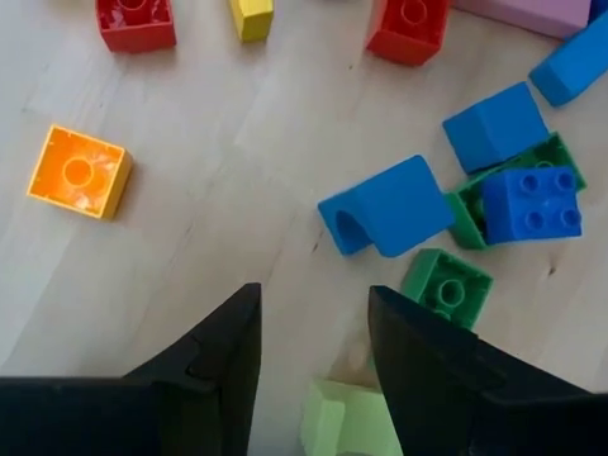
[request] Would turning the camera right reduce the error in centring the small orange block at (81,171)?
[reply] no
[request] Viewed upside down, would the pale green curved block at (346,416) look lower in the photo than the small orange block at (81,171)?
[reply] no
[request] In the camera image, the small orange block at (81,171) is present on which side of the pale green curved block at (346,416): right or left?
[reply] left
